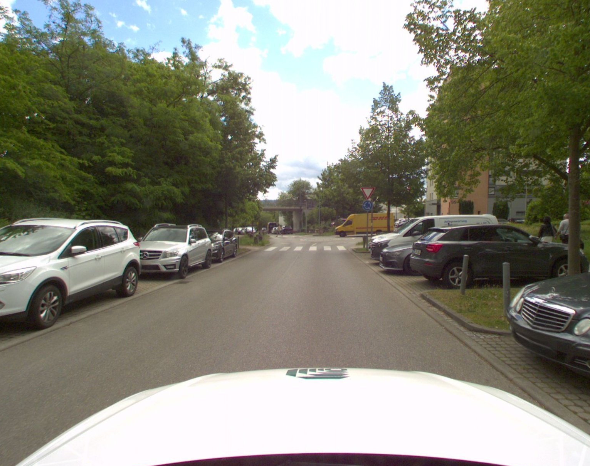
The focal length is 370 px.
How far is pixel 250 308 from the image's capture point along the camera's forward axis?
7.31 m

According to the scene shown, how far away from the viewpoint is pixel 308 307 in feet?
24.1

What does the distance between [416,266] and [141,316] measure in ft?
20.3

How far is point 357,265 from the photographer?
14527 mm

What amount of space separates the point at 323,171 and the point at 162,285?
69536mm

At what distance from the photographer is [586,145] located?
7.48m

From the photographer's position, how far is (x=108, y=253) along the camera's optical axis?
7715 millimetres

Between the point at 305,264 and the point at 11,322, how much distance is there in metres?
10.9

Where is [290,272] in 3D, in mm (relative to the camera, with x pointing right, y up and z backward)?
(-137, -1359, -13139)

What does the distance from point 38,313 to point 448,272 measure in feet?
25.7

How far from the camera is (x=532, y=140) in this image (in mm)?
8373

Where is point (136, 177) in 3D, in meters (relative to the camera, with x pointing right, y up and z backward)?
(-7.45, 2.56, -17.94)

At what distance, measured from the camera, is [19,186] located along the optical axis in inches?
593

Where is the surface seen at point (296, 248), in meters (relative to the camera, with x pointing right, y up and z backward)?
(0.12, -1.07, -25.66)

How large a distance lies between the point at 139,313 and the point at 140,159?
1240 cm

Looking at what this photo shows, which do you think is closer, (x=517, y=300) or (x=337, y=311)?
(x=517, y=300)

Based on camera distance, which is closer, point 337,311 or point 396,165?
point 337,311

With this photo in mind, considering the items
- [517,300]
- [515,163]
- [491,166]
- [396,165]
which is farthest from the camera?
[491,166]

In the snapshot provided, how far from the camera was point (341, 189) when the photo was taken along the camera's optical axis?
5402cm

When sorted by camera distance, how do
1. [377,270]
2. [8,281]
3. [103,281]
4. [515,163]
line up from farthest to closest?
1. [515,163]
2. [377,270]
3. [103,281]
4. [8,281]

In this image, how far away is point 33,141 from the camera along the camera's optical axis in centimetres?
1335

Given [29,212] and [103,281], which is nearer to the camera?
[103,281]

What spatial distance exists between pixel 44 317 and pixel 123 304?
2.12 meters
